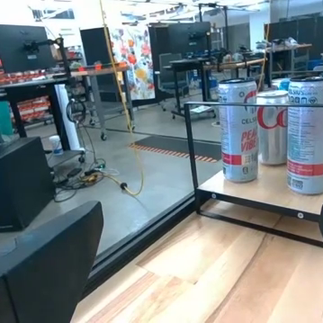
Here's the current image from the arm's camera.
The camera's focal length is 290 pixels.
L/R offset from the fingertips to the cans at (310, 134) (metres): 0.15 right
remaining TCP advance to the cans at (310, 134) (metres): 0.27
